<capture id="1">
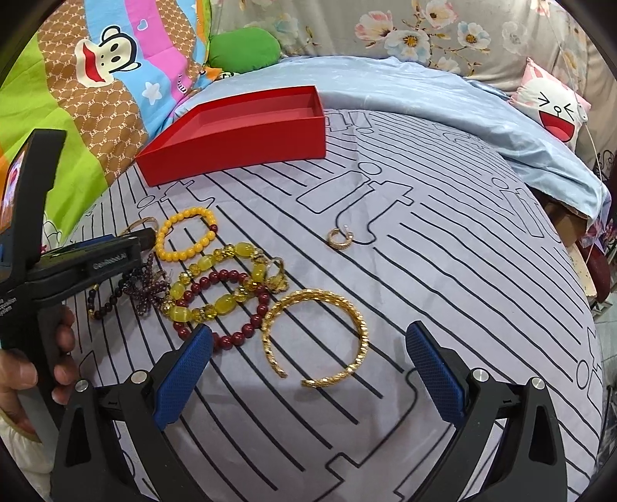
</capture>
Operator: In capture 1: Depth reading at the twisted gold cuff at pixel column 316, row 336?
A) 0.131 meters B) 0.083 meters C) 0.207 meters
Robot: A) 0.131 meters
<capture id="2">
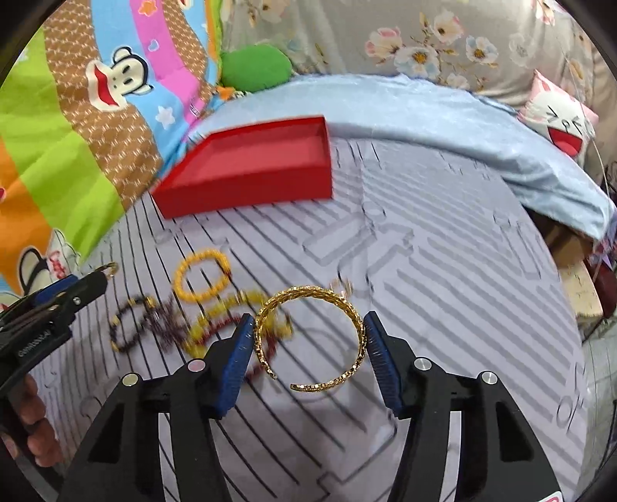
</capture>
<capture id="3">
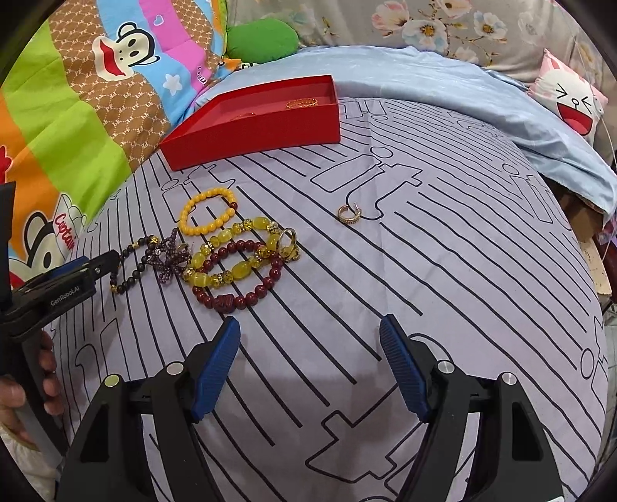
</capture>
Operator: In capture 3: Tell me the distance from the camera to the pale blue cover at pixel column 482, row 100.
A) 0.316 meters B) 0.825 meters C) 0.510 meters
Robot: A) 0.316 meters
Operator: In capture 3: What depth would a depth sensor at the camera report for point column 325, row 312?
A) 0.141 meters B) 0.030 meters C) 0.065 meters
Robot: A) 0.141 meters
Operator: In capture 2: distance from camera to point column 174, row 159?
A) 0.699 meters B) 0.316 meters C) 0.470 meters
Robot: C) 0.470 meters
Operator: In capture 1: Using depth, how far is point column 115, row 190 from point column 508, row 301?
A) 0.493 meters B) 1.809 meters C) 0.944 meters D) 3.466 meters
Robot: A) 0.493 meters
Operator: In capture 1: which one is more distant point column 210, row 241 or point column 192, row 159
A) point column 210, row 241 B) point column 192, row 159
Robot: B) point column 192, row 159
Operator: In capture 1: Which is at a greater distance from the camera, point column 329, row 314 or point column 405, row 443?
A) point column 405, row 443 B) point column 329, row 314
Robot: B) point column 329, row 314
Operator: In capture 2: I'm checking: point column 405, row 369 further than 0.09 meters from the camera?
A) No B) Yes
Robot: A) No
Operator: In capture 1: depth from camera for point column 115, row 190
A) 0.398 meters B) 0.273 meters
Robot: B) 0.273 meters
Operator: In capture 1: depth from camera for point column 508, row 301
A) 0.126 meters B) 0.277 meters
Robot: A) 0.126 meters
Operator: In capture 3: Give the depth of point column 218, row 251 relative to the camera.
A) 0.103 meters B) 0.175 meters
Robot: B) 0.175 meters
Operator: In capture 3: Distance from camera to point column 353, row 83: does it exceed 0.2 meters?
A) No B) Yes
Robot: B) Yes
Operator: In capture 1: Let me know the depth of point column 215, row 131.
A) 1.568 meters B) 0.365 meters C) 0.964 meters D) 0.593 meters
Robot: B) 0.365 meters
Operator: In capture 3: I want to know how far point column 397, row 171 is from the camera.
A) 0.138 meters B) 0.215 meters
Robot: B) 0.215 meters
